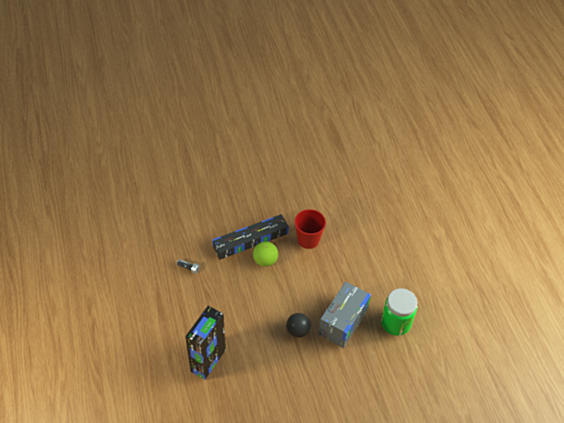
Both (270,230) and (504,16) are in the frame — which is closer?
(270,230)

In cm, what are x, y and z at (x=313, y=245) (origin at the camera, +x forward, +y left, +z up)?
(197.7, -7.7, -8.4)

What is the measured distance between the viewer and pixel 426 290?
1929 millimetres

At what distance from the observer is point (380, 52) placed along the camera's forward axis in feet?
7.97

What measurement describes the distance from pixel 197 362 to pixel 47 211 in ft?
2.03

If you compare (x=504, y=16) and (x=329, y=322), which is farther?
(x=504, y=16)

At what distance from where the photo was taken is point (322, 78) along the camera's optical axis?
2353mm

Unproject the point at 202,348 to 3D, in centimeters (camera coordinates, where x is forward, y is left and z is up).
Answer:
(165.6, 16.5, -28.4)

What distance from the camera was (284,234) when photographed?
6.597 feet

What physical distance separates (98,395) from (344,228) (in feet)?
2.37

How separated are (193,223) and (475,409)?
31.95 inches

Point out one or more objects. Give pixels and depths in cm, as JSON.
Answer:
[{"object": "cup", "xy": [309, 227], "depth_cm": 200.8}, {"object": "box", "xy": [250, 236], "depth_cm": 196.9}]

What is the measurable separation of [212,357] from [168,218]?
0.44m

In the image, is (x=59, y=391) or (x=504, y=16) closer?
(x=59, y=391)

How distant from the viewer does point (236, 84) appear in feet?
7.65

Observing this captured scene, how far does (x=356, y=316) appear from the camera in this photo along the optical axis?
1.80m

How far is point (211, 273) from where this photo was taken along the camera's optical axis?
6.367 feet

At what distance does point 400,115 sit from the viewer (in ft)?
7.46
